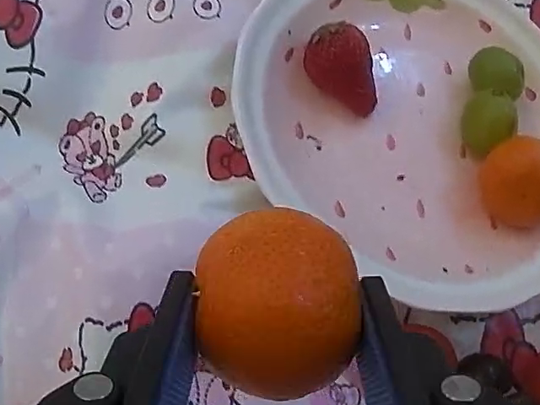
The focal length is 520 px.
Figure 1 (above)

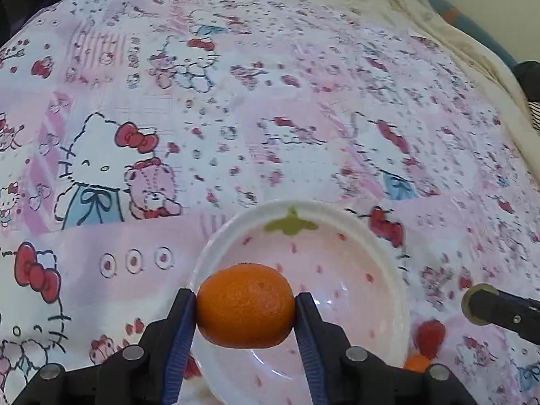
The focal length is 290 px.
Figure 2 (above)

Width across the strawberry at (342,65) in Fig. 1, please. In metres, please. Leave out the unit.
0.032

